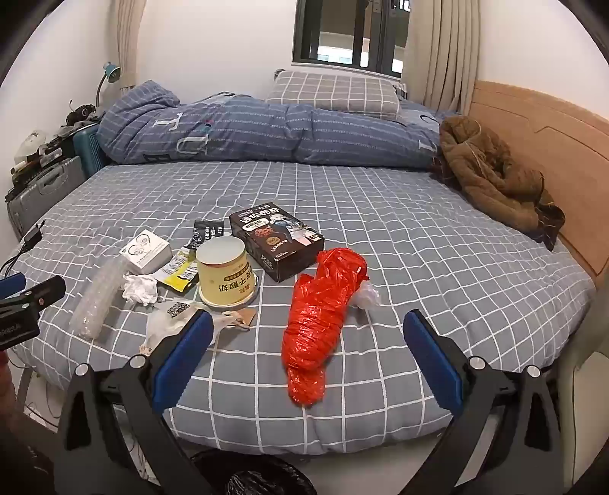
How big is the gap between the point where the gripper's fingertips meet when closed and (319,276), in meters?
0.13

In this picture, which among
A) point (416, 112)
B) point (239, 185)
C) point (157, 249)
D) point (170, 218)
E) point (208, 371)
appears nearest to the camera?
point (208, 371)

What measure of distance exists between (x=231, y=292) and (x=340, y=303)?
0.14 m

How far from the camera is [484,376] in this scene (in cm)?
5.3

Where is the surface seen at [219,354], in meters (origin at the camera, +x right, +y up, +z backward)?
(-0.101, -0.118, -0.228)

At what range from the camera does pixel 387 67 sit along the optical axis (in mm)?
1063

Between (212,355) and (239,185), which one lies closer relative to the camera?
(212,355)

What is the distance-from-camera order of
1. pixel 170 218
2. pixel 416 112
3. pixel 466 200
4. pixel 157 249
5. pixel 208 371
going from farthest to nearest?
1. pixel 416 112
2. pixel 466 200
3. pixel 170 218
4. pixel 157 249
5. pixel 208 371

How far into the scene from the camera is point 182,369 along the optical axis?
71 millimetres

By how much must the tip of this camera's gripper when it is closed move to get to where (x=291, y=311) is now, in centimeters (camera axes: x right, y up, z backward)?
(-2.0, -3.0, -11.3)

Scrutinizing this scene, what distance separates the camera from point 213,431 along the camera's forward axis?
0.17 metres

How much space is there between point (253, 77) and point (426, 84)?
98.7 cm

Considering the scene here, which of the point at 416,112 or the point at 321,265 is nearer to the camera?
the point at 321,265

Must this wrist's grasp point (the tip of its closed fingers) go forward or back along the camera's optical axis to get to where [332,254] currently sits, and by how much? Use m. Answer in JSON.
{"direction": "forward", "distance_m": 0.129}

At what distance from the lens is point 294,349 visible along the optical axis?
209 mm

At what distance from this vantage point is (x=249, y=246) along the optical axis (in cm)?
36.9

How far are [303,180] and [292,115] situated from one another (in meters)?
0.29

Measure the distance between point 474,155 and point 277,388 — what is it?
92.0 centimetres

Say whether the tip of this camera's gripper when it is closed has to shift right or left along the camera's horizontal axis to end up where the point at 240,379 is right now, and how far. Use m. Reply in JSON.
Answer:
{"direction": "left", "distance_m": 0.073}

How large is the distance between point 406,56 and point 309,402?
159.0 cm

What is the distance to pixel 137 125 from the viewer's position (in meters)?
0.76

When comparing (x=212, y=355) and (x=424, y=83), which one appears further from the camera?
(x=424, y=83)

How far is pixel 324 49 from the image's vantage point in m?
1.17

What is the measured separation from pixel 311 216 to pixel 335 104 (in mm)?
660

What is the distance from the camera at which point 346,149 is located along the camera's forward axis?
82.3 centimetres

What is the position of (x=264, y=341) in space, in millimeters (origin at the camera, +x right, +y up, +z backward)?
(-52, -106, -249)

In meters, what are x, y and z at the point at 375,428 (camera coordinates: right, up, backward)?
(0.073, -0.201, -0.197)
